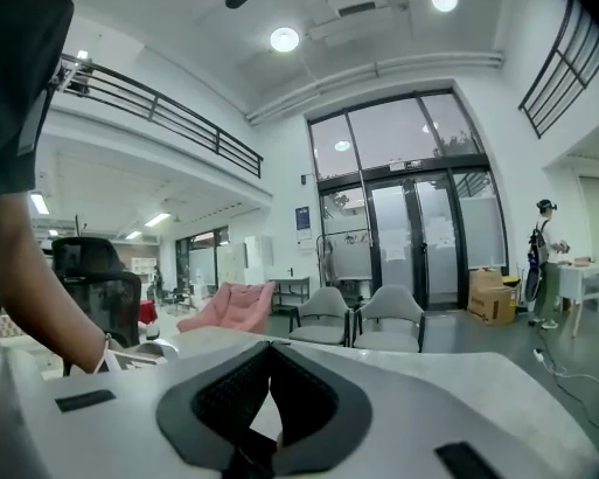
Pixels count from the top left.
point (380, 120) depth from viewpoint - 3.20m
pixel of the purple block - not visible
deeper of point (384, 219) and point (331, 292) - point (384, 219)
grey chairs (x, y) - (395, 310)
